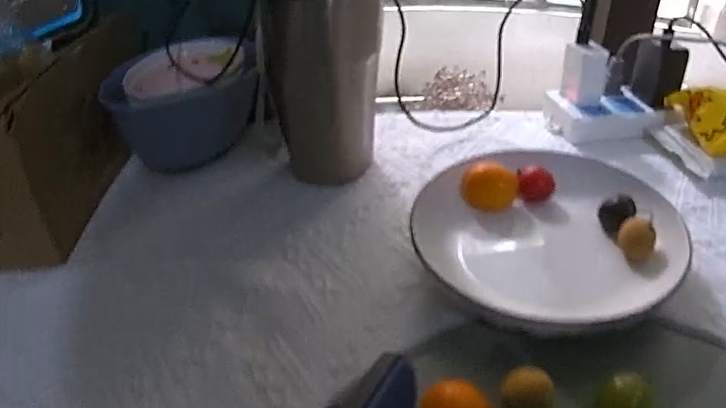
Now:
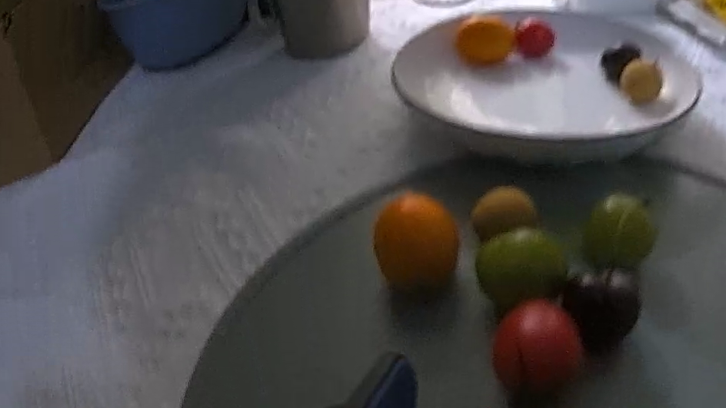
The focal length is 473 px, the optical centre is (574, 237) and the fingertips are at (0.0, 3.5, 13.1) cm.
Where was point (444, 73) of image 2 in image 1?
[457, 228]
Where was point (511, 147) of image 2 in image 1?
[530, 325]
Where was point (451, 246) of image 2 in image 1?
out of view
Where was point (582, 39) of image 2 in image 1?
[580, 185]
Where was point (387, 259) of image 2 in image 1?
out of view
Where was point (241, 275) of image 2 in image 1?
out of view
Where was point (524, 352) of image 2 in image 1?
out of view
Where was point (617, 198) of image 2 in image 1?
[626, 377]
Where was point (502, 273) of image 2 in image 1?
out of view
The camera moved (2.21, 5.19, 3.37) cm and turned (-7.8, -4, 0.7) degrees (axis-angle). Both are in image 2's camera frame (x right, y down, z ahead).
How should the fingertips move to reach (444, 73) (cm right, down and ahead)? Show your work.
Match in image 1: (457, 228)
Lens distortion: too large to triangulate
Depth ≈ 27.3 cm
Right of the camera ≈ -8.1 cm
Down from the camera ≈ -10.2 cm
Offset = (right, down, depth) − fingertips = (-8.1, -10.2, 27.3) − (0.0, 3.5, 13.1) = (-8.1, -13.7, 14.2) cm
Between the fingers? no
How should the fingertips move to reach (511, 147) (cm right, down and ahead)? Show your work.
Match in image 1: (530, 325)
Lens distortion: small
Without the rotation = (530, 325) rotated by (7.8, 4, -0.7) degrees = (564, 260)
Disparity in y = 260 − 147 = 113 px
Pixels from centre = 260 − 237 = 23 px
Depth = (focal length × move down − pixels from centre × move ahead) / disparity = (473 × 5.19 − 23 × 3.37) / 113 = (2454.87 − 77.51) / 113 = 2377.36 / 113 = 21.0 cm
Right of the camera = (x − centre x) × depth / focal length = (511 − 574) × 21.0 / 473 = -2.8 cm
Down from the camera = (y − centre y) × depth / focal length = (147 − 237) × 21.0 / 473 = -4.0 cm
Offset = (right, down, depth) − fingertips = (-2.8, -4.0, 21.0) − (0.0, 3.5, 13.1) = (-2.8, -7.5, 7.9) cm
Between the fingers? no
